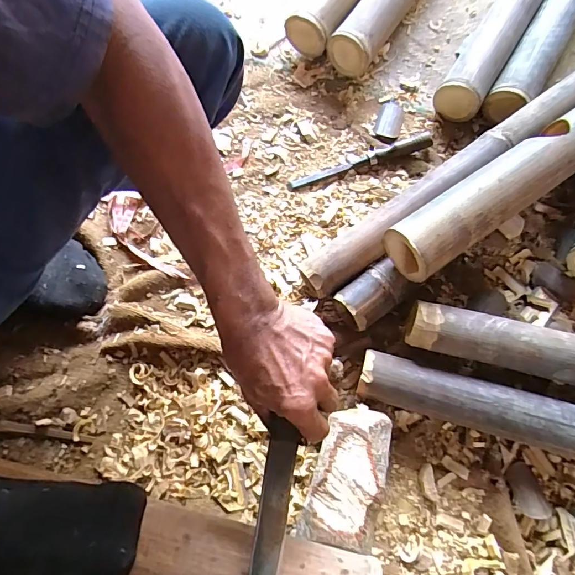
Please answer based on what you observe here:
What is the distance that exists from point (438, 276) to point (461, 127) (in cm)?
28.2

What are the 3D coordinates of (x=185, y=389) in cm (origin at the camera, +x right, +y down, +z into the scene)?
(-12.7, 12.7, 53.4)

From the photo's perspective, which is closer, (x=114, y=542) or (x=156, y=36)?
(x=156, y=36)

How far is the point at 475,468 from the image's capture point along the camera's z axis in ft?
1.578

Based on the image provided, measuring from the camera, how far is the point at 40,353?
1.792 ft

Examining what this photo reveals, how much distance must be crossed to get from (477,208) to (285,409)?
31.6cm

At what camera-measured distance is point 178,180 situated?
0.306m

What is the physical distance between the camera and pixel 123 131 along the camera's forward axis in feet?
0.964

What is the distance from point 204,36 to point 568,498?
0.621 metres

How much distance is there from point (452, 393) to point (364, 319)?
130 millimetres

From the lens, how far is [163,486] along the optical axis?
0.496 m

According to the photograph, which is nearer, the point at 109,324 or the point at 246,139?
the point at 109,324

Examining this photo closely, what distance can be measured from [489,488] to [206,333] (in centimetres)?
39.0

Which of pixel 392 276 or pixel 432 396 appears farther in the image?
pixel 392 276

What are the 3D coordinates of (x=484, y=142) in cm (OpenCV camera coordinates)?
(28.1, -20.7, 54.6)

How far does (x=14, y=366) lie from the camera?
53.9cm

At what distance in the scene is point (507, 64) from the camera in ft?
2.055

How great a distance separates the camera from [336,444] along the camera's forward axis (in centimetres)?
45.7

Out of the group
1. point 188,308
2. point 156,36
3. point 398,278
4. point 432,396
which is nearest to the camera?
point 156,36

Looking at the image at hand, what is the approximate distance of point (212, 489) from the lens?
494 millimetres

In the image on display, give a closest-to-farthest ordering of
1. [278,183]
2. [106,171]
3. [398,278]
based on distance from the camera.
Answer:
[106,171], [398,278], [278,183]

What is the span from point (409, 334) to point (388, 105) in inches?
16.24

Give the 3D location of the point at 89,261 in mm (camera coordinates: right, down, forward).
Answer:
(-268, -38, 574)
